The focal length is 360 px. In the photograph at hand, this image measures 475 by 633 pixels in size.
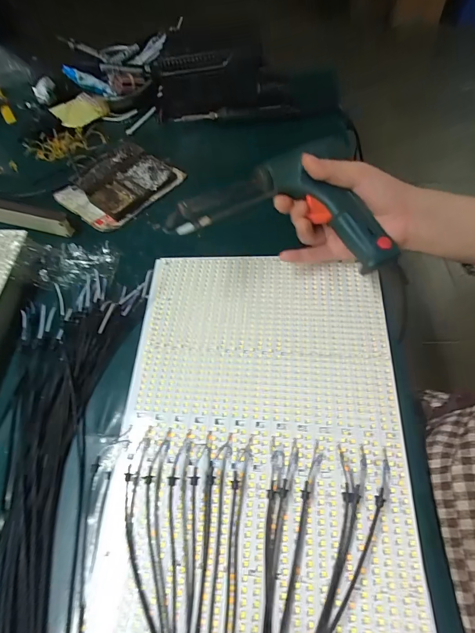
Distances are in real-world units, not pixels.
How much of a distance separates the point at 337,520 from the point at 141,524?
150 millimetres

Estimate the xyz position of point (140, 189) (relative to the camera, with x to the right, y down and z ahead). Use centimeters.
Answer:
(-13.1, -16.9, 48.0)

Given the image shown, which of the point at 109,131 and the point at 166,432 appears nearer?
the point at 166,432

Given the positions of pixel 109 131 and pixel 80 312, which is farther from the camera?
pixel 109 131

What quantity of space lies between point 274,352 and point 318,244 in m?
0.12

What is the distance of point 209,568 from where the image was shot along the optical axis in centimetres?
25.1

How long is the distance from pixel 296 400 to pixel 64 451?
0.680 ft

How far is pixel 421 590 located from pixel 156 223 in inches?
17.52

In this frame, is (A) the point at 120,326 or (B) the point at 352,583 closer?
(B) the point at 352,583

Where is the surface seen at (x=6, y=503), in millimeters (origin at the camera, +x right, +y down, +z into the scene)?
(-194, 157, 288)

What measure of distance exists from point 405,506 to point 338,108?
60.6 cm

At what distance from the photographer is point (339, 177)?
1.097 feet

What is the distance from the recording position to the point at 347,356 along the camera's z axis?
340 mm

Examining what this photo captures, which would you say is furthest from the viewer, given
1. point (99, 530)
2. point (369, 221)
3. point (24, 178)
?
point (24, 178)

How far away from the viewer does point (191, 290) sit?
39.1 cm

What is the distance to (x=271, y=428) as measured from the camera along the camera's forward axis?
1.001 feet

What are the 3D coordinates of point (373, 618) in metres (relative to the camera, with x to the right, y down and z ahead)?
(0.090, 0.200, 0.232)

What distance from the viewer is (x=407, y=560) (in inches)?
9.82

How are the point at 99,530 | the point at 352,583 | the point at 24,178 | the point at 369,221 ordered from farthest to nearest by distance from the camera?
1. the point at 24,178
2. the point at 369,221
3. the point at 99,530
4. the point at 352,583

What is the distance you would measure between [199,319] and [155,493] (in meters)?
0.17

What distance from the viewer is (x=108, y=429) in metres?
0.32

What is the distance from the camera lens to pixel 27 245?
1.305 feet

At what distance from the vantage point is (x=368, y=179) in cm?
33.7
